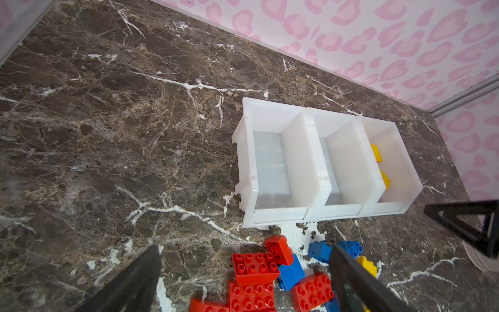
Could you tell me how far to the left or right the blue brick at (350, 246) is from the fingers?
Answer: right: 17.8 cm
lateral offset of the blue lego at (291, 272) from the gripper fingers?
Answer: right: 7.3 cm
How far forward is the blue brick at (350, 246), measured from the fingertips along where the gripper points?
Answer: approximately 13.3 cm
